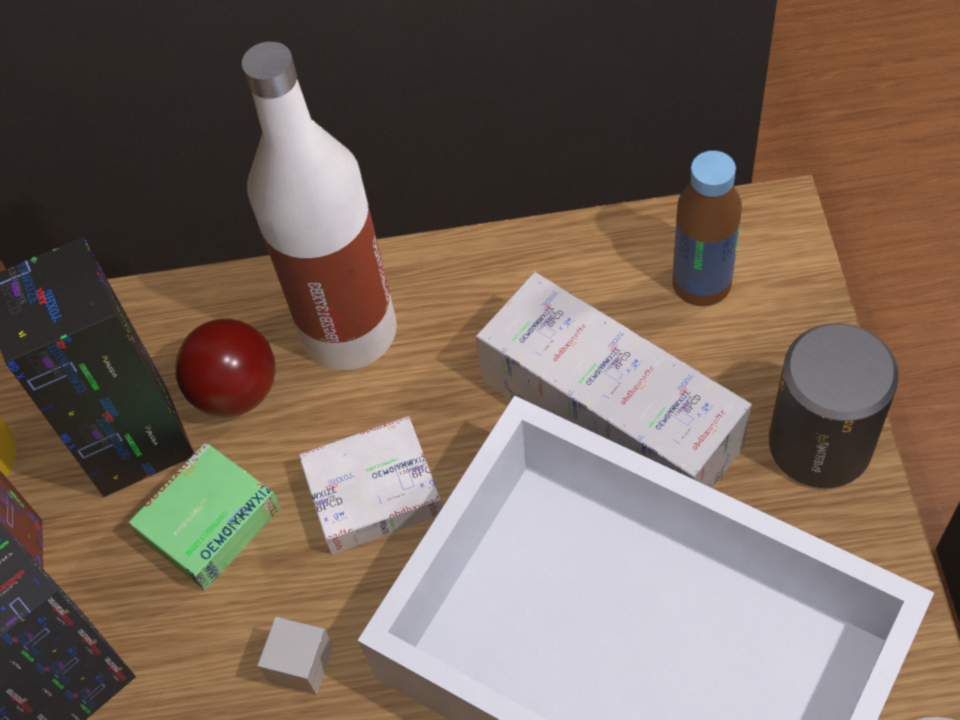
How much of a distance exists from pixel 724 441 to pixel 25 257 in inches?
30.21

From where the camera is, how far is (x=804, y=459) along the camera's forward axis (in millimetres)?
949

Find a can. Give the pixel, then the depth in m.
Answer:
(831, 404), 0.891 m

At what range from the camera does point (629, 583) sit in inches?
37.52

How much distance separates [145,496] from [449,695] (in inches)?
11.81

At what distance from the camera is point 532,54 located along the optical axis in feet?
3.983

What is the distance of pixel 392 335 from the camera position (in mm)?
1069

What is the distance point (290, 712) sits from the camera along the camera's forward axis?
929 millimetres

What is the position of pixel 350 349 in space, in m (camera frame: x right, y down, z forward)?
(-0.097, -0.008, 1.039)

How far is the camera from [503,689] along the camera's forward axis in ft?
3.025

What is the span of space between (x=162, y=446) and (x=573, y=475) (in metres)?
0.299

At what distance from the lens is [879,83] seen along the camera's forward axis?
2326 millimetres

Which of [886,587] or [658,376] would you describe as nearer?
[886,587]

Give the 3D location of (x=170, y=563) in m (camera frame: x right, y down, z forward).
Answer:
(-0.222, 0.146, 0.992)

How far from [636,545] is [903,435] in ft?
3.730

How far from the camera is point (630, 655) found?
0.927 meters

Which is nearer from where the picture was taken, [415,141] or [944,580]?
[415,141]

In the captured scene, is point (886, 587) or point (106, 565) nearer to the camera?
point (886, 587)
